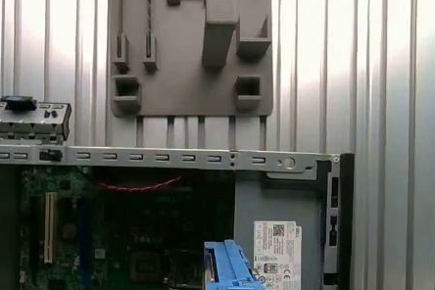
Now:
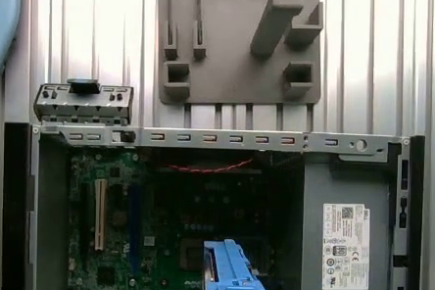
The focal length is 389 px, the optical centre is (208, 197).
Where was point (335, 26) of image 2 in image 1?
[289, 37]
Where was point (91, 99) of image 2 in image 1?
[26, 116]
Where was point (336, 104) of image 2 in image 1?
[289, 115]
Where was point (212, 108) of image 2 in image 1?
[164, 120]
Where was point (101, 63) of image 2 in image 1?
[53, 74]
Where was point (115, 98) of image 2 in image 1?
[49, 115]
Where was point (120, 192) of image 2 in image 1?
[70, 205]
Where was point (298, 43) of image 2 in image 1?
[251, 55]
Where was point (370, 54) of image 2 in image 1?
[324, 65]
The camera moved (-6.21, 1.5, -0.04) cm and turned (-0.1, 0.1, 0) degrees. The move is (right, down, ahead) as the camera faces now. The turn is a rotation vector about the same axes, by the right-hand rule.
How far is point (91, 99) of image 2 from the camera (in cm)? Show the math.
Same point in image 1: (26, 116)
Lens distortion: small
With the camera's turn undone = (26, 116) rotated by (0.1, -0.1, 0) degrees = (25, 115)
Parallax in x = 25 - 91 = -66 px
Pixels from centre = 25 - 208 = -183 px
Depth = (focal length * move right - pixels from centre * move ahead) / parallax = (389 * (-6.21) - (-183) * (-0.04)) / (-66) = (-2415.69 - 7.32) / (-66) = -2423.01 / (-66) = 36.7 cm
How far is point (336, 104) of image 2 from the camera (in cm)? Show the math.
Same point in image 1: (289, 115)
Lens distortion: small
With the camera's turn undone = (289, 115) rotated by (0.1, -0.1, 0) degrees = (288, 114)
Parallax in x = 288 - 336 = -48 px
Pixels from centre = 288 - 208 = 80 px
Depth = (focal length * move right - pixels from centre * move ahead) / parallax = (389 * (-6.21) - 80 * (-0.04)) / (-48) = (-2415.69 - (-3.2)) / (-48) = -2412.49 / (-48) = 50.3 cm
